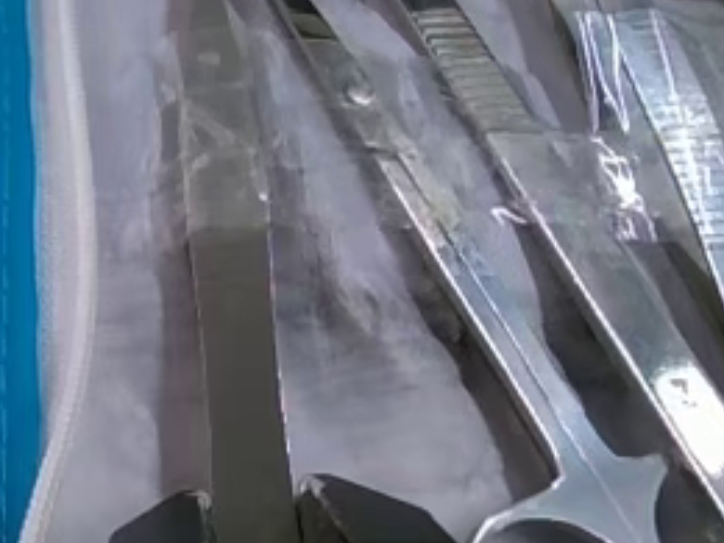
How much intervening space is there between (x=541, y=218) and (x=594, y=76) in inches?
1.08

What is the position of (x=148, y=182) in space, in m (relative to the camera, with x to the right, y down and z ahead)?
(-0.027, -0.011, 0.141)

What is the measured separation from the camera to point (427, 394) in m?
0.130

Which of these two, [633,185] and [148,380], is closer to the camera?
[148,380]

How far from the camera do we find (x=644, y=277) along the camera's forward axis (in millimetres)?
145

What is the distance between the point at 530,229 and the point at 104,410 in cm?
6.0

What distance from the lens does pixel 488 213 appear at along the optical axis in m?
0.147

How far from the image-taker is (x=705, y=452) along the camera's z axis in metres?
0.132

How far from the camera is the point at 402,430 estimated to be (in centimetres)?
12.7

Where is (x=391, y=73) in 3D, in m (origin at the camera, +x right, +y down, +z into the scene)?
(0.003, -0.027, 0.159)

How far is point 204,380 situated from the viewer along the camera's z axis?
11.5 centimetres

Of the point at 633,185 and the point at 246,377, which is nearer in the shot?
the point at 246,377

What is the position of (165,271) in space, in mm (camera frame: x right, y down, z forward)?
(-24, 0, 132)

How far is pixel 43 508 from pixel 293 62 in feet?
0.252

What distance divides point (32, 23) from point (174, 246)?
4.0 cm

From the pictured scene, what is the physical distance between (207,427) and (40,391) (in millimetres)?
19

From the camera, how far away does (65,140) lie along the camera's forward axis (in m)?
0.136

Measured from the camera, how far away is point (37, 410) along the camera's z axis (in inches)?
4.48

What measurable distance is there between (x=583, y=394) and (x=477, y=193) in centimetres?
3.1

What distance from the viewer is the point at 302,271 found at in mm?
136
